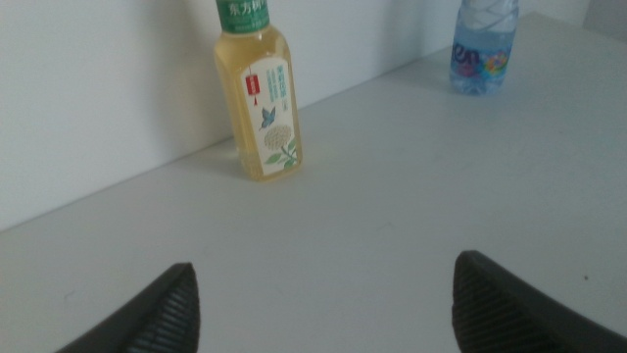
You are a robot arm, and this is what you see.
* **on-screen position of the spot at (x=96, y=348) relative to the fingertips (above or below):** Below.
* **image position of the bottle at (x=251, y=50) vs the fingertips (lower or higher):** Higher.
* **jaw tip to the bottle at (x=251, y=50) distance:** 29 cm.
